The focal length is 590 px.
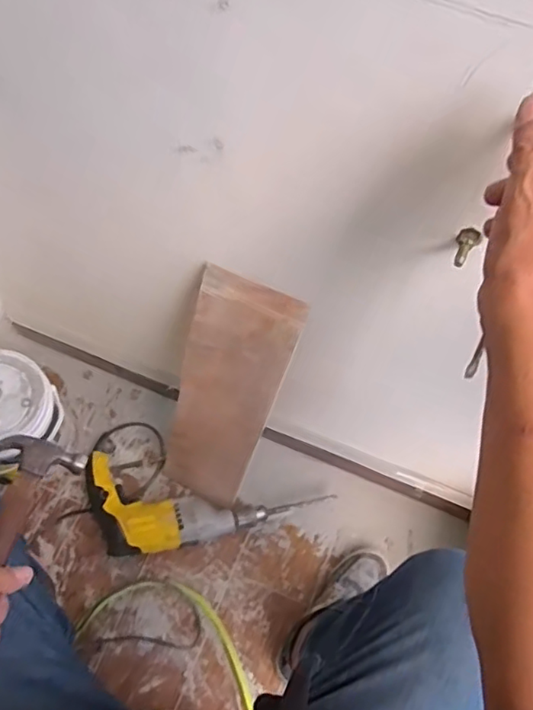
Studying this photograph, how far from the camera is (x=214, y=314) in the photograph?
0.754 metres

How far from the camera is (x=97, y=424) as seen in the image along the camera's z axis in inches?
42.81

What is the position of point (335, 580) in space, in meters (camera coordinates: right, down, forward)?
(0.118, 0.389, 0.973)

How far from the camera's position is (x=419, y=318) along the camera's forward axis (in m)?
0.666

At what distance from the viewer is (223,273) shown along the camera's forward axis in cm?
71.7

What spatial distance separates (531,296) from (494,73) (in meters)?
0.171

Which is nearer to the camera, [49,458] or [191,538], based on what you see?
[49,458]

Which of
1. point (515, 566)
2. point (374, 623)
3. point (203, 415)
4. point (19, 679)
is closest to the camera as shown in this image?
point (515, 566)

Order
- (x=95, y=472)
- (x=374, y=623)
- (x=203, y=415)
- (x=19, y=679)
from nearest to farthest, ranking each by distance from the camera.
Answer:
(x=19, y=679), (x=374, y=623), (x=203, y=415), (x=95, y=472)

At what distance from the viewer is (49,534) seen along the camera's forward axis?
38.85 inches

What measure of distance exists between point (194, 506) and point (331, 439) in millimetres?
258

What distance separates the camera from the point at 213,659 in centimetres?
92.2

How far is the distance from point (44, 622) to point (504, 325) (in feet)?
1.581

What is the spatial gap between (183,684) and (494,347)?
0.813 m

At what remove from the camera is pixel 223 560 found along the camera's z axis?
0.991 meters

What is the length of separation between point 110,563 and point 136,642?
0.140m

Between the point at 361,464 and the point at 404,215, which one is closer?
the point at 404,215

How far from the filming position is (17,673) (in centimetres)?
49.1

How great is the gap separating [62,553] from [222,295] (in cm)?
56.7

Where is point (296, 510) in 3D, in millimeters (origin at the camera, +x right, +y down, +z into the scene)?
(52, 282, 1030)

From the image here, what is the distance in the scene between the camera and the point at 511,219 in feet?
1.172

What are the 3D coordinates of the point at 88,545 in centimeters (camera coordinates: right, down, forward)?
(-31.3, 33.9, 98.9)

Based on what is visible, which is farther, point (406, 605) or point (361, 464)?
point (361, 464)
